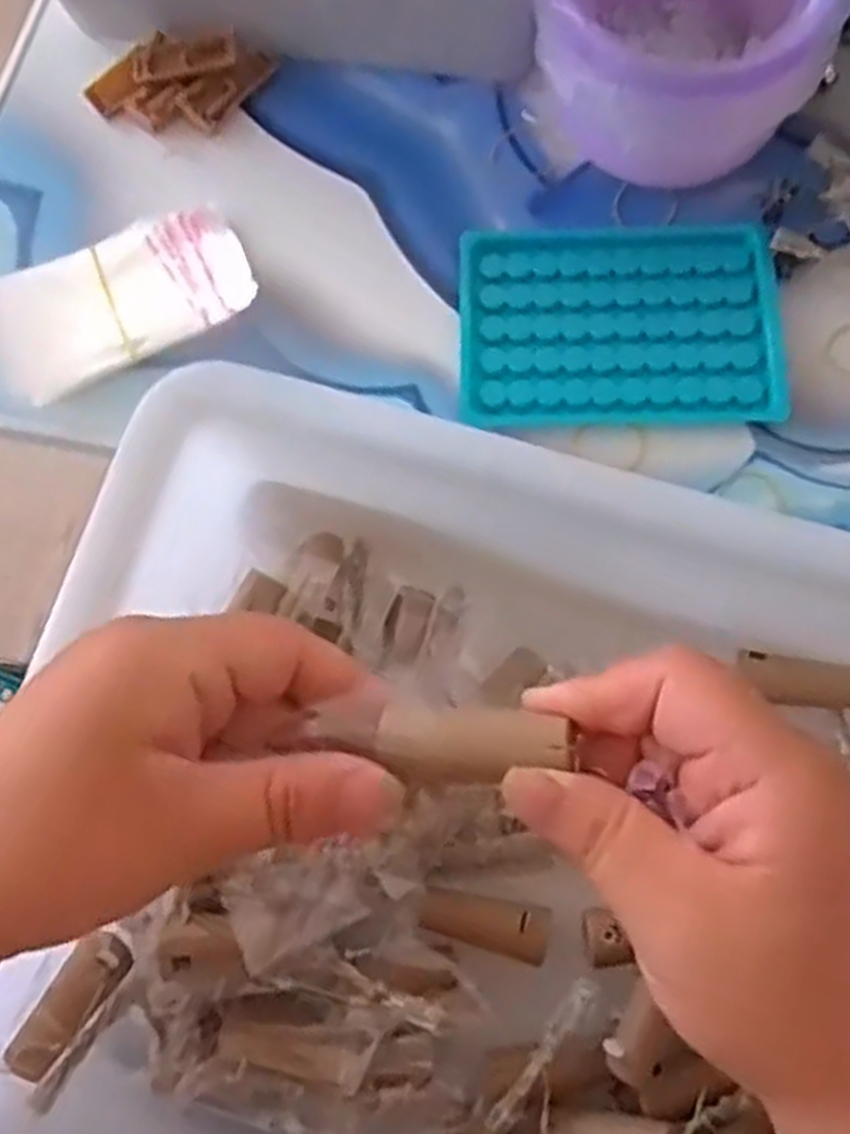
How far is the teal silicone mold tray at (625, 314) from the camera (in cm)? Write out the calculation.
Endpoints: (459, 331), (780, 324)
Real size ≈ 13.7 cm
Apparent size = √((780 - 459)² + (331 - 324)²) = 321 px
Focal length ≈ 1020 px
Depth = focal length · real size / apparent size = 1020 · 13.7 / 321 = 43.5 cm
